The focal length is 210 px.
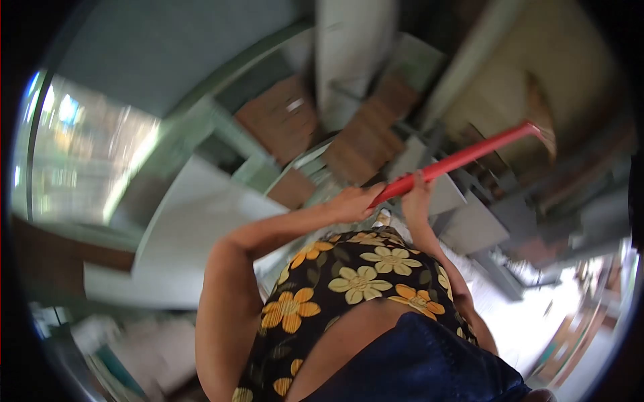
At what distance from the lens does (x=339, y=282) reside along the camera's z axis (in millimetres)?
241

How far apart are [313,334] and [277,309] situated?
5.4 cm

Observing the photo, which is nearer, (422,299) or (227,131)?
(422,299)

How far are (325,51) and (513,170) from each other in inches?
39.08

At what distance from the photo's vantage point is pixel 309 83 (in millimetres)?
884

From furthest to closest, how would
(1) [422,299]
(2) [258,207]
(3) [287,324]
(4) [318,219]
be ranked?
(2) [258,207]
(4) [318,219]
(1) [422,299]
(3) [287,324]

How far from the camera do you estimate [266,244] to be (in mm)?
355

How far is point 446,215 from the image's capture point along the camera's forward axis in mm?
1004

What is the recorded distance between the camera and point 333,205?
422 mm

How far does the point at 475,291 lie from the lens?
1115 millimetres

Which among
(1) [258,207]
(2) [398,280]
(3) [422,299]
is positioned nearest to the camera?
(3) [422,299]

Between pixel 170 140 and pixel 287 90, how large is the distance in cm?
59.6

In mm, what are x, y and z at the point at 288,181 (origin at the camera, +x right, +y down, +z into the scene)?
(-220, -112, 1121)

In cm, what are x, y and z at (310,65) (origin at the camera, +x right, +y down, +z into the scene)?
(-8.0, -62.0, 78.8)

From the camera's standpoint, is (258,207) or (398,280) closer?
(398,280)

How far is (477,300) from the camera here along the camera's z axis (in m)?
1.143

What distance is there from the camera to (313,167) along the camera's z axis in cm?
123.4

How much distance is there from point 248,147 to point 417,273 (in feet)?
3.426

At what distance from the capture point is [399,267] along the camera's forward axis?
0.272 meters

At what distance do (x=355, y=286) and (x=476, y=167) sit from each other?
0.948 metres

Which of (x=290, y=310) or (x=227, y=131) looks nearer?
(x=290, y=310)

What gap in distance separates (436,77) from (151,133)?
1.260 m

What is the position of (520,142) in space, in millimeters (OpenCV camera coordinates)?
(786, -245, 545)
